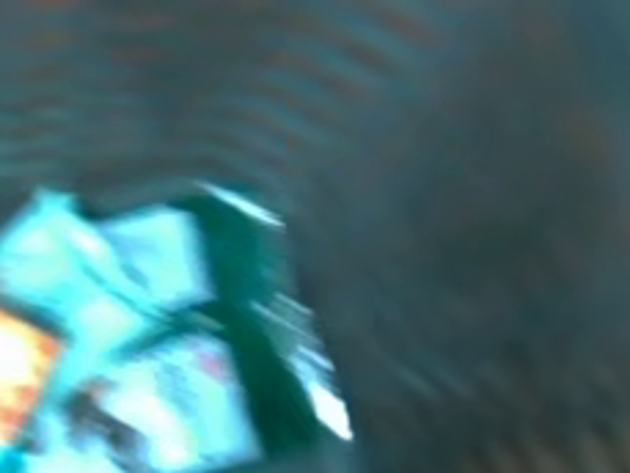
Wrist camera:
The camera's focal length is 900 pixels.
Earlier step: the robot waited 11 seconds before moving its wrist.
<question>What distance is the point at x=59, y=45 from the camera at?</question>
<answer>305 mm</answer>
<question>Quick one: the spot at x=257, y=435 nearer the lens than the spot at x=111, y=122?</question>
<answer>No</answer>
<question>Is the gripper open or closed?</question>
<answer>I can't tell, because no gripper can be made out in this photo.</answer>
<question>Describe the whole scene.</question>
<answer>The photo is very blurry, with a dark grey-brown surface filling most of it. At the lower left is a cluster of pale turquoise and white shapes that look like packets, next to something dark green with shiny edges. A bright orange patch shows at the left edge.</answer>
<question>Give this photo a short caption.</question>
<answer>Blurry packets against a dark background</answer>
<question>what depth is the spot at x=12, y=114 at</question>
<answer>332 mm</answer>
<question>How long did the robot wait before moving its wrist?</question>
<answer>It waited 11 seconds.</answer>
